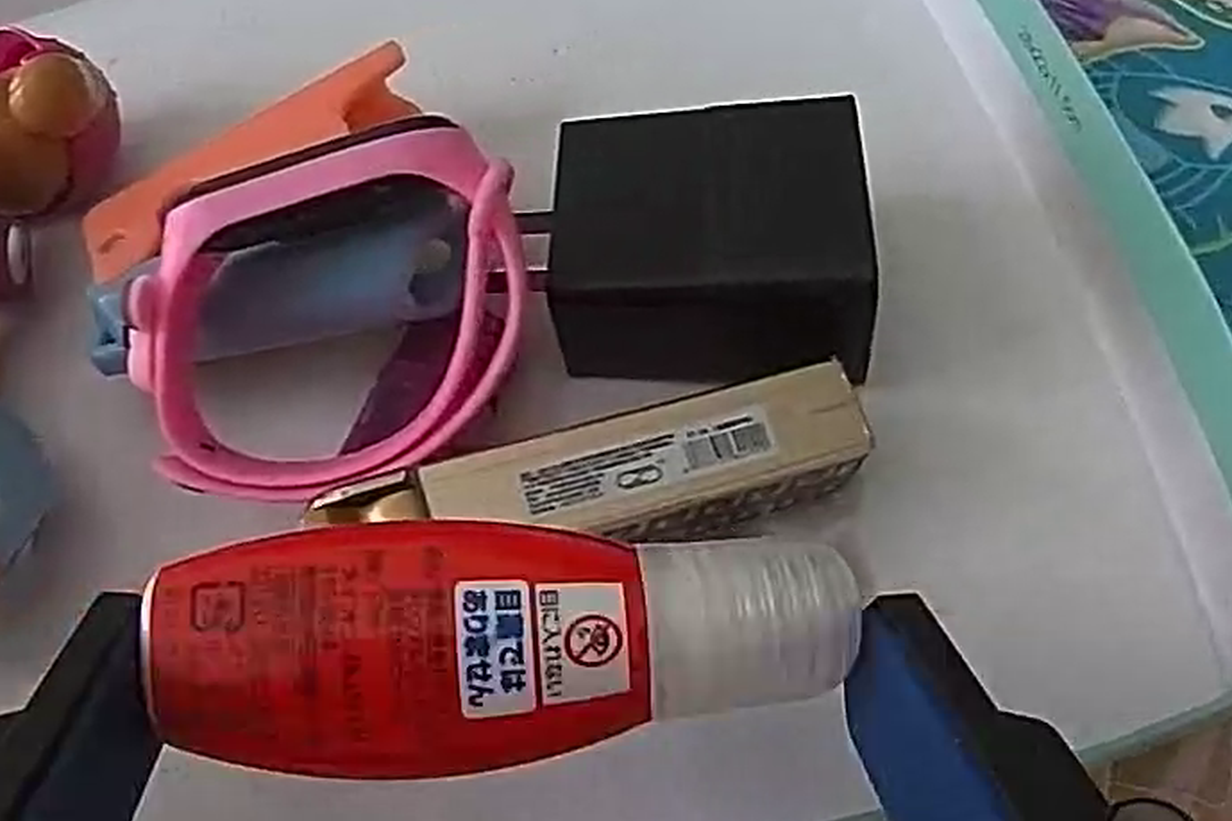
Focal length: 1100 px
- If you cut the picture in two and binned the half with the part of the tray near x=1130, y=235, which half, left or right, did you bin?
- right
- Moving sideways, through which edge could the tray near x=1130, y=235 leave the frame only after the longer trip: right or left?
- left
